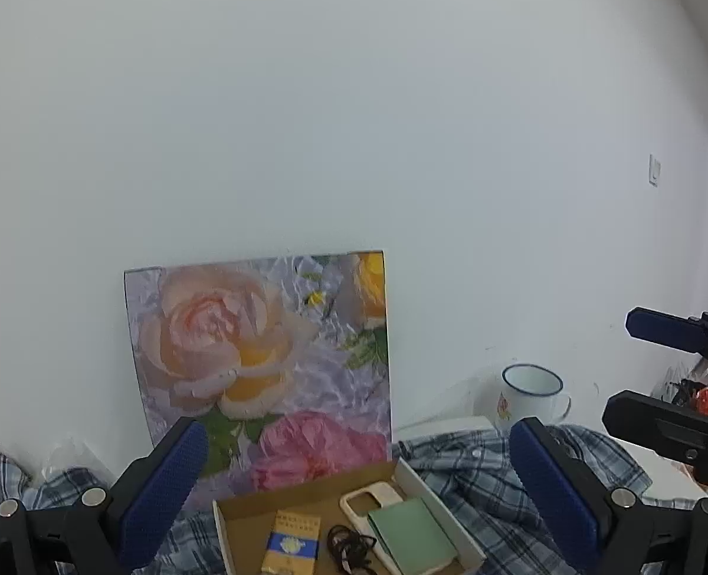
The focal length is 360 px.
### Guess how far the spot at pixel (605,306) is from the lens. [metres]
~0.745 metres

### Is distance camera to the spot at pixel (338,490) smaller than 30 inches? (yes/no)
yes

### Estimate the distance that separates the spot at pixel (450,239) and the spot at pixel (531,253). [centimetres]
~19.3 centimetres

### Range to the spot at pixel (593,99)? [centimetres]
~58.8 centimetres

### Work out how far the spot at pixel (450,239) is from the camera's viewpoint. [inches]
~19.7 inches

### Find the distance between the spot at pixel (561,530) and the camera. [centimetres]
~6.4 centimetres

